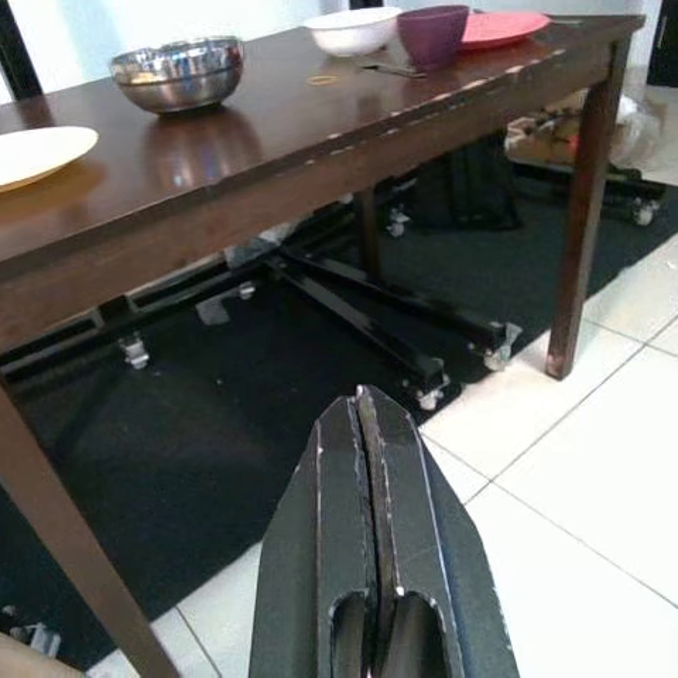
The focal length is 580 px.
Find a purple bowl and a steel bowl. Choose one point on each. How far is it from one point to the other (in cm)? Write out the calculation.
Purple bowl: at (431, 31), depth ≈ 70.8 cm
Steel bowl: at (189, 74), depth ≈ 64.0 cm
Gap across the image ≈ 29.6 cm
Depth gap = 70.8 - 64.0 = 6.8 cm
Distance = √(gap across the image² + depth gap²) = √(29.6² + 6.8²) = 30.4 cm
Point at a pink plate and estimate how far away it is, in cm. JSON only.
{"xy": [492, 28], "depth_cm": 82.4}
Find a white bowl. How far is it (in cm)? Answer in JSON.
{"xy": [353, 31], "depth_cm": 84.5}
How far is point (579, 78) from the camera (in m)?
0.757
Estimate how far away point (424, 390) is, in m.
1.115
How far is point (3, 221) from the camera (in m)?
0.482
